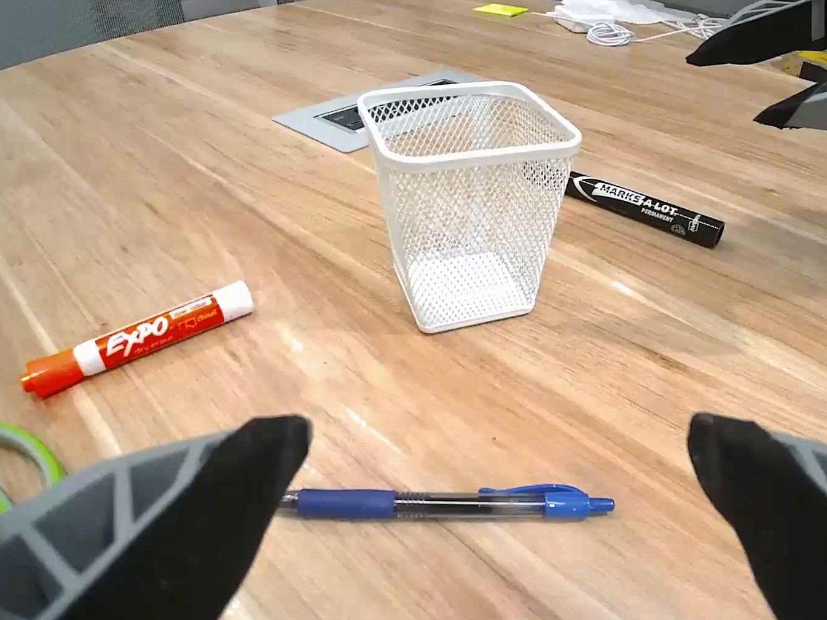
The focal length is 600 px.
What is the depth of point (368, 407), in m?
0.281
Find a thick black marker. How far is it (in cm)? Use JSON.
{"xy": [690, 225], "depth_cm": 41.8}
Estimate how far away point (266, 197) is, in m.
0.444
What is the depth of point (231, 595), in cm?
8.3
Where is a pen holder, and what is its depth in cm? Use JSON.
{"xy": [472, 161], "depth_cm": 26.0}
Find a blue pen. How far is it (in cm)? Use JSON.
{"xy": [548, 500], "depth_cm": 23.5}
